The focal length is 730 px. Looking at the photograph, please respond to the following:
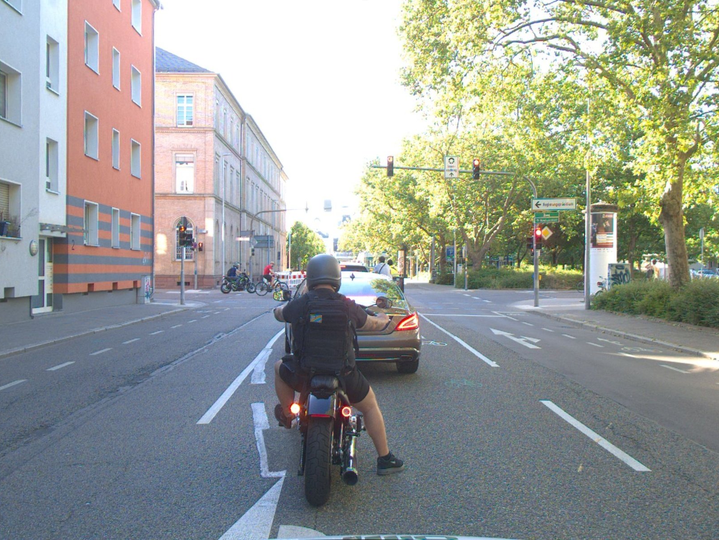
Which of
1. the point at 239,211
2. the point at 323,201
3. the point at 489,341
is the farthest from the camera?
the point at 239,211

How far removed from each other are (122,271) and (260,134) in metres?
42.8

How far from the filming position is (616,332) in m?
18.8

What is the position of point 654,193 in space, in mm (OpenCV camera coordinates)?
(9823, -2423, 24065)

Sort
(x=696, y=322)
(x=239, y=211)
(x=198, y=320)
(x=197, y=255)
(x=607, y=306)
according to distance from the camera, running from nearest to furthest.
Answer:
(x=696, y=322)
(x=198, y=320)
(x=607, y=306)
(x=197, y=255)
(x=239, y=211)

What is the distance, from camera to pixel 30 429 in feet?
23.7

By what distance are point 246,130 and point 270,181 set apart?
63.3 ft

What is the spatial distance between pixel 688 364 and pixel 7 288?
15.5 m

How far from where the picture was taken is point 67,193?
860 inches

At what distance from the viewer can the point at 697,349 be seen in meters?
14.4

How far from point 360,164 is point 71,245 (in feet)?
180

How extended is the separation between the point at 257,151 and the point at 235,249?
15.1 meters

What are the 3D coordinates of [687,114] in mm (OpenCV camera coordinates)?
(9144, -4121, 20180)

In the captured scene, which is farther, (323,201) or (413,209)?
(413,209)

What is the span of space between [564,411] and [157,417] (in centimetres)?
437

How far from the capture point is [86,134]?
24.3m

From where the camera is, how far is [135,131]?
28.6 metres

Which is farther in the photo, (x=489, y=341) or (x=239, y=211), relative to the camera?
(x=239, y=211)

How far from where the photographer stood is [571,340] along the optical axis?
53.4ft

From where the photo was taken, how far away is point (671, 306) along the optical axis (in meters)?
20.2

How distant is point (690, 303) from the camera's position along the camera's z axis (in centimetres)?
1862

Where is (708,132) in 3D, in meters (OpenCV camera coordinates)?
(10.18, -3.82, 21.10)

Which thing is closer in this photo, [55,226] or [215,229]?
[55,226]
